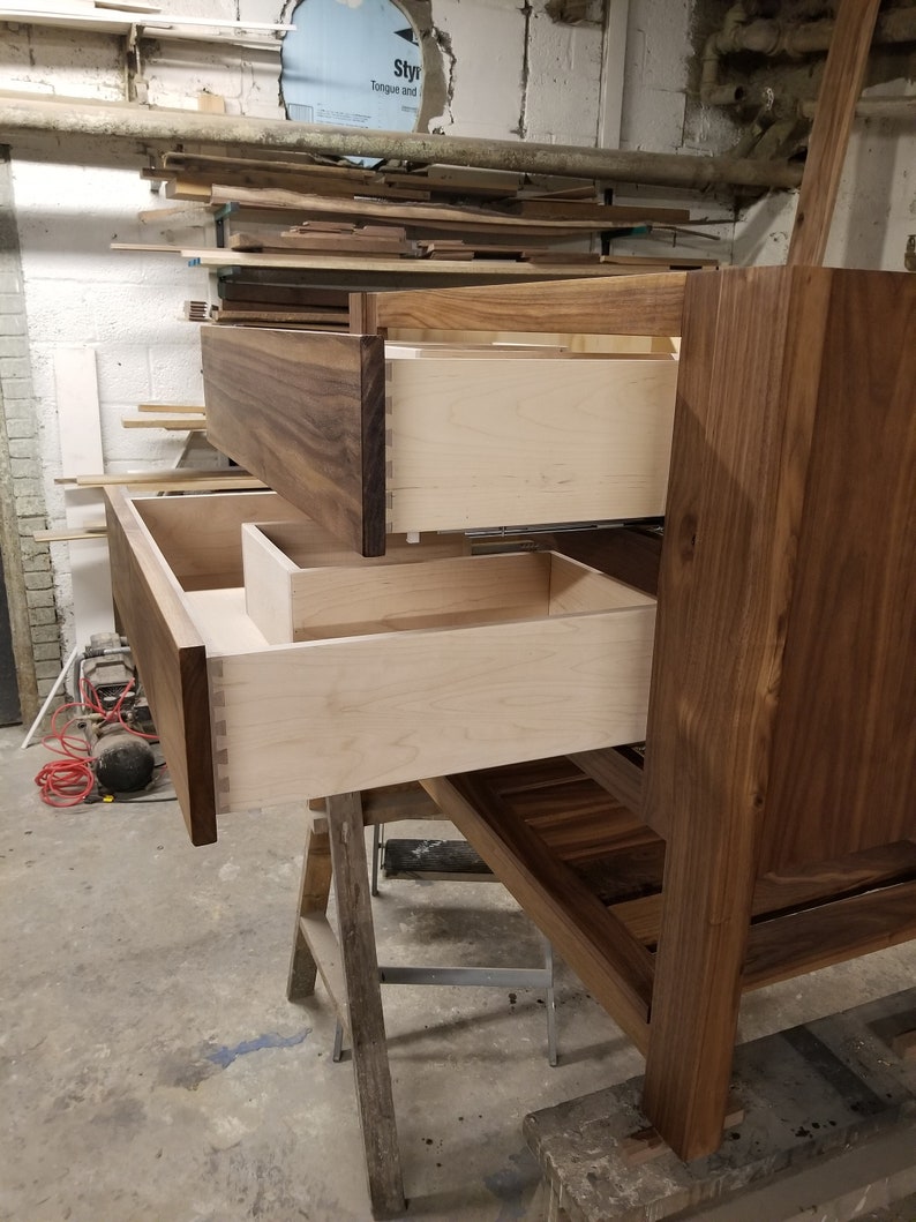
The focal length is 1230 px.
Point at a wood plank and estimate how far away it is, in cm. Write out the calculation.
Pixel: (723, 659)
Edge pixels: (681, 1154), (760, 268)
Size in pixels = √((760 - 681)² + (1154 - 268)²) = 890 px
Real size ≈ 82.4 cm
Depth = focal length · real size / size in pixels = 1230 · 82.4 / 890 = 113.9 cm
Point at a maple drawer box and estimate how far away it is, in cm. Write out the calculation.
Pixel: (361, 657)
Edge pixels: (127, 635), (647, 675)
Size in pixels = √((647 - 127)² + (675 - 635)²) = 522 px
Real size ≈ 51.5 cm
Depth = focal length · real size / size in pixels = 1230 · 51.5 / 522 = 121.4 cm
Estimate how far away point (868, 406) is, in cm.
110.5
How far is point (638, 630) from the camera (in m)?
1.229
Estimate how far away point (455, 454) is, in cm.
114.0
